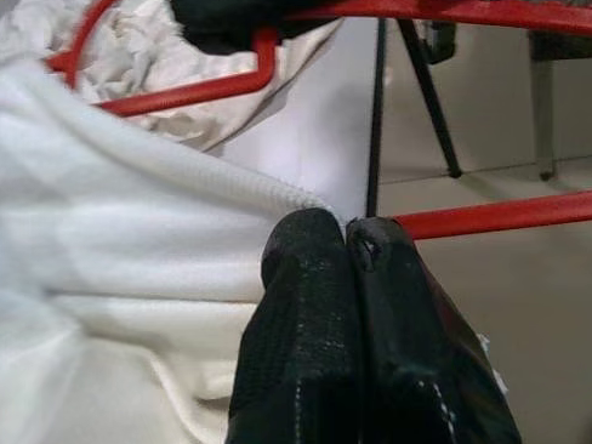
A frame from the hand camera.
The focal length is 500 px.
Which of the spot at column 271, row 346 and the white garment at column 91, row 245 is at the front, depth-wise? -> That would be the spot at column 271, row 346.
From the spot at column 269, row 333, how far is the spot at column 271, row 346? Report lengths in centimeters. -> Approximately 0.2 centimeters.
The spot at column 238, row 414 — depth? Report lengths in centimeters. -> Somewhere near 5.9 centimeters.
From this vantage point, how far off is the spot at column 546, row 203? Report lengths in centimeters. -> I'd say 10.8 centimeters.
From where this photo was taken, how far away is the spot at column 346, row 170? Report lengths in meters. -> Roughly 0.280 meters from the viewpoint.
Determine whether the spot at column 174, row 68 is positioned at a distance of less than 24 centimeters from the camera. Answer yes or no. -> no
